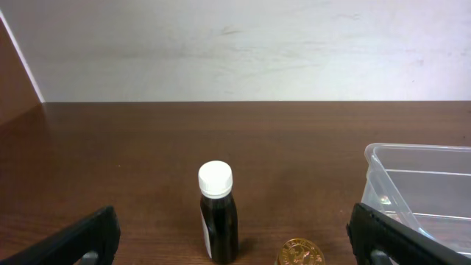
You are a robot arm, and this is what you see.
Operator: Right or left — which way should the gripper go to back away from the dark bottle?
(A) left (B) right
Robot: (B)
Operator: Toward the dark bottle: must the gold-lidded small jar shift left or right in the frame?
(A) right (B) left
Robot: (B)
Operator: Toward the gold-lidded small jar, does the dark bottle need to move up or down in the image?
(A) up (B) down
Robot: (B)
